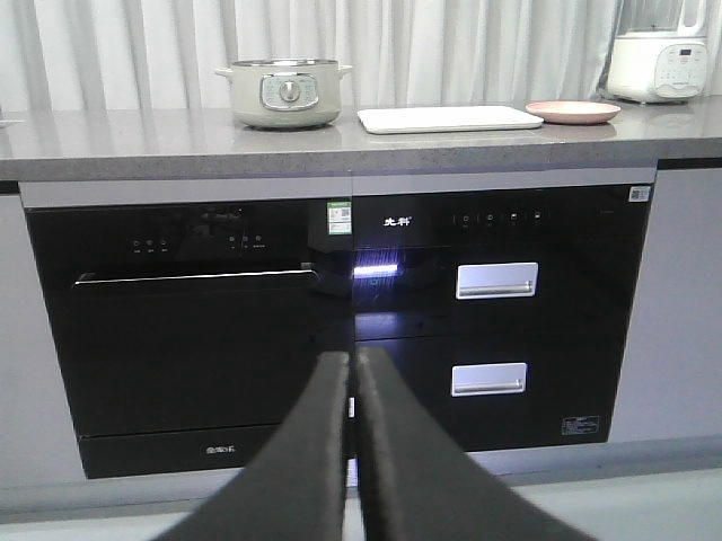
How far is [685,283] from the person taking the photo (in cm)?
116.0

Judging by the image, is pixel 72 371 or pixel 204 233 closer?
pixel 204 233

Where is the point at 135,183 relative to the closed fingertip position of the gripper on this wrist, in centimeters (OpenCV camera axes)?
(-35.8, -13.9, 82.3)

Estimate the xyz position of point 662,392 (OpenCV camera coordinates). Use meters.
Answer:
(0.707, 0.328, 1.265)

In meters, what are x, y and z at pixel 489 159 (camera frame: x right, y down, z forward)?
(0.256, -0.161, 1.019)

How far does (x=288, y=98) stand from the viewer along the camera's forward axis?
1.118 m

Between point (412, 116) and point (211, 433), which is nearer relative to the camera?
point (211, 433)

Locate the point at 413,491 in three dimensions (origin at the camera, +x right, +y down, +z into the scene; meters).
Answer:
(0.008, 0.029, 0.068)

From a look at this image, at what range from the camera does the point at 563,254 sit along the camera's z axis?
3.676 feet

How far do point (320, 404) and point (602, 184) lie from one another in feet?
3.625

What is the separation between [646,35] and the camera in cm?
142.0

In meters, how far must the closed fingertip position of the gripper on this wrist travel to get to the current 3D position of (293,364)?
1.022

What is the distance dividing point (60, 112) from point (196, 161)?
0.743 meters

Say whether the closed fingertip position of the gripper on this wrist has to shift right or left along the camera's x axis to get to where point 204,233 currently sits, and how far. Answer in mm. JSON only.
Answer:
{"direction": "left", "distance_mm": 256}

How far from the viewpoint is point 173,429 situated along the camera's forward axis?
1.161 meters

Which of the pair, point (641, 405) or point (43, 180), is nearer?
point (43, 180)

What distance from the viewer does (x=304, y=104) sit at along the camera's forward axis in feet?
3.711

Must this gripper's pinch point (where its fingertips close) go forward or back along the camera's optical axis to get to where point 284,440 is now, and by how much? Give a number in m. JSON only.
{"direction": "back", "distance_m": 0.040}

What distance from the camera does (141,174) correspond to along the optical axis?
3.070 feet

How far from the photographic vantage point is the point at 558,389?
48.86 inches

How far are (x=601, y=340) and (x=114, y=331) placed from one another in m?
0.992

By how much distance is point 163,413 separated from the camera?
1.141m

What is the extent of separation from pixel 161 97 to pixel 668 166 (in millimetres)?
1227

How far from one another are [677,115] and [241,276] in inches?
41.57

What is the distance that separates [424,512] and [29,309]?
3.706ft

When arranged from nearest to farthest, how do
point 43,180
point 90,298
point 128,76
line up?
point 43,180 → point 90,298 → point 128,76

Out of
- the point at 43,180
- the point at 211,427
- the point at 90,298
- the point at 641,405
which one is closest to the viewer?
the point at 43,180
